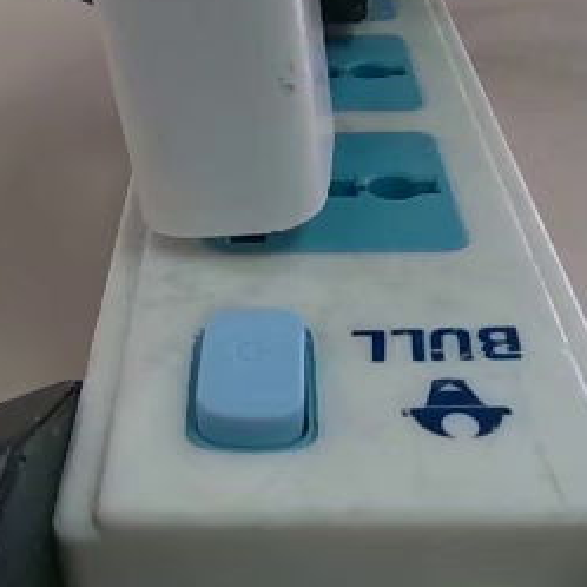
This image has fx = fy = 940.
1. How wide does the blue switch measure? Tell me briefly.
Maybe 1.2 centimeters.
2. Estimate how far from the lens the power strip is. Tell me briefly.
The camera is 8.3 centimeters from the power strip.
3. Looking at this photo, what's the depth of the blue switch? Tell me briefly.
Maybe 9.3 centimeters.
